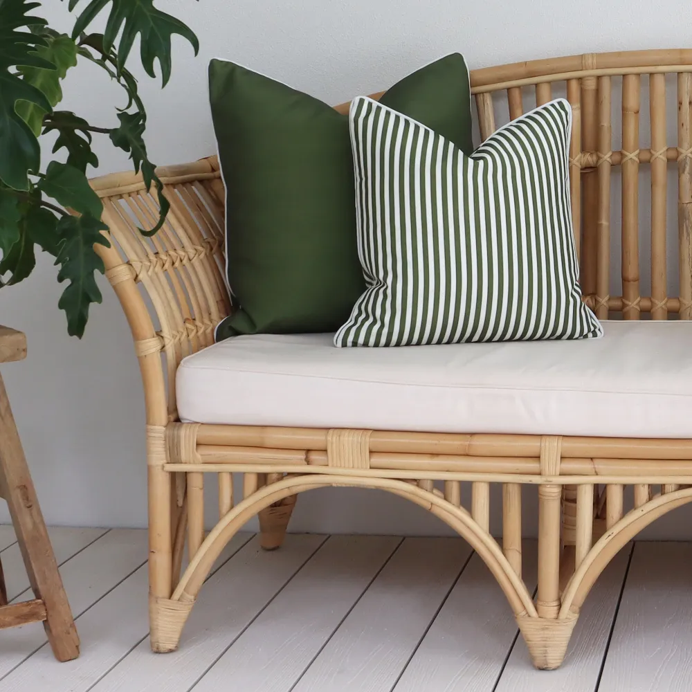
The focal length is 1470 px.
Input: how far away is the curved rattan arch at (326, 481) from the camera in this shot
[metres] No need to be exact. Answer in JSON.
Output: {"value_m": 2.6}
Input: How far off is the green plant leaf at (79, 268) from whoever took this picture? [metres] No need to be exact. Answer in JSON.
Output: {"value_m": 2.5}
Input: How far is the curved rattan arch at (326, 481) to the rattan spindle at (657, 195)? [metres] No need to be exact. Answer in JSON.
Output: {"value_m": 1.0}
